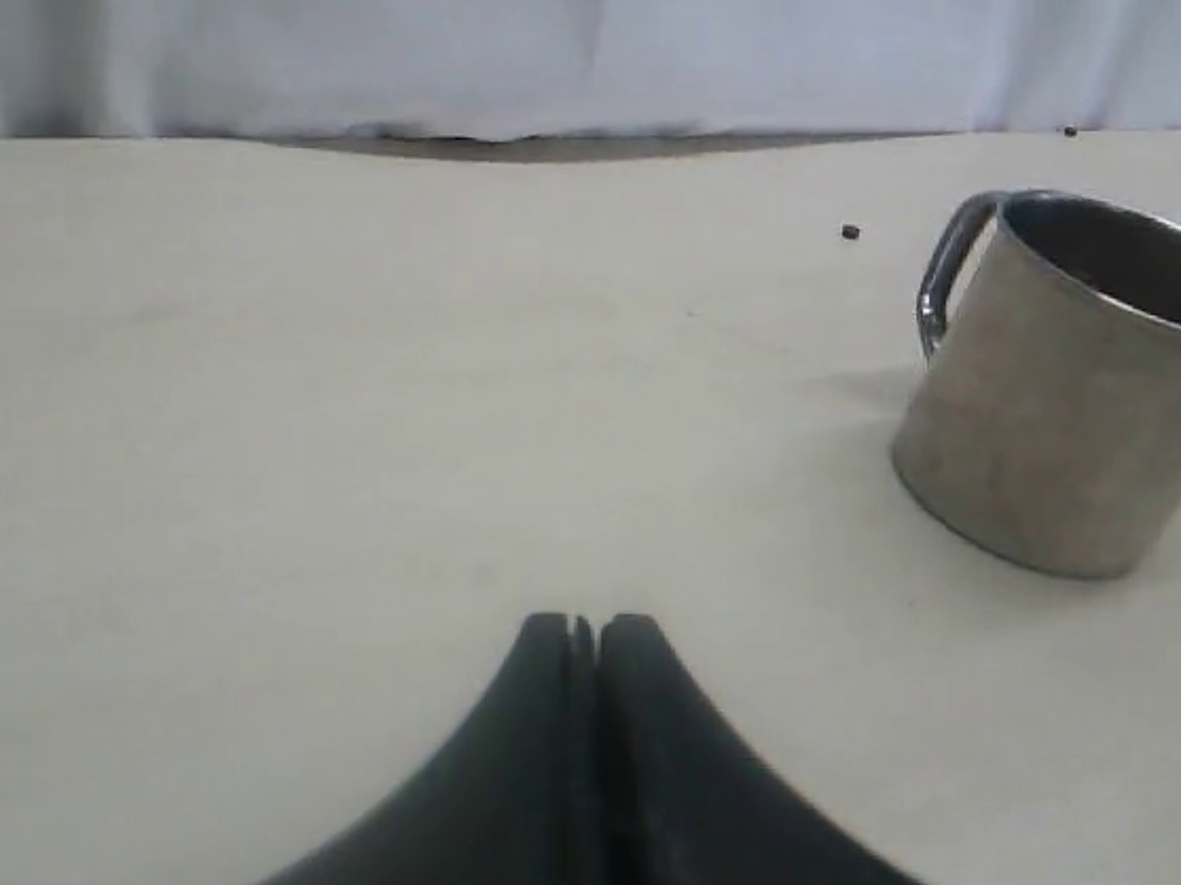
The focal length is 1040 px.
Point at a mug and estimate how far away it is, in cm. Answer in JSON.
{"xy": [1107, 344], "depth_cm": 24.6}
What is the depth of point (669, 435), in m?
0.310
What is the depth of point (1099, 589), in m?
0.286
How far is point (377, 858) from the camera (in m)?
0.067
